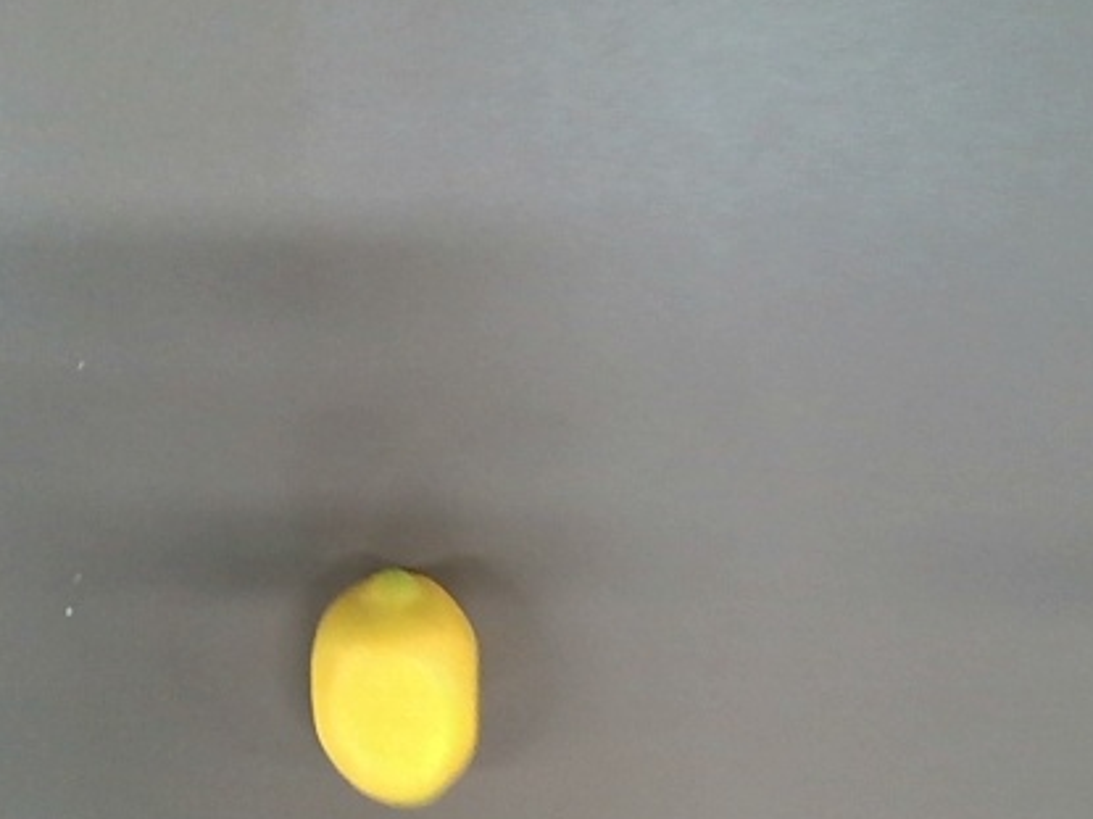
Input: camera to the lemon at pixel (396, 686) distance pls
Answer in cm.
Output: around 35 centimeters
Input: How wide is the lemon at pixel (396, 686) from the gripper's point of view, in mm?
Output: around 60 millimeters
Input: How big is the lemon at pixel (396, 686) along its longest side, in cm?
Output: around 9 centimeters
